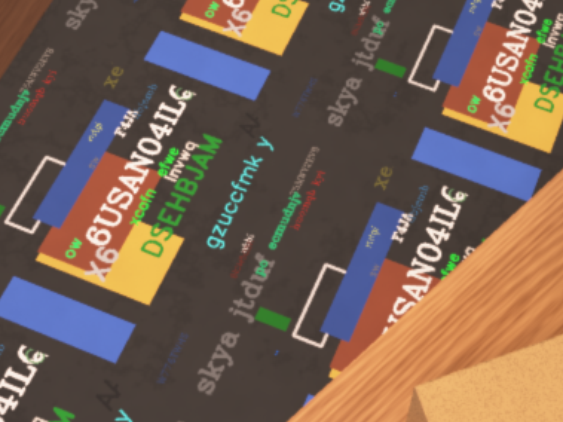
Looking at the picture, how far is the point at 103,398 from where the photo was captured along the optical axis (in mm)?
503

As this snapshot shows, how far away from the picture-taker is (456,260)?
52.2cm

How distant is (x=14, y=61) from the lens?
589 mm

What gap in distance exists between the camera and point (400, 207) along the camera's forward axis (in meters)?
0.537
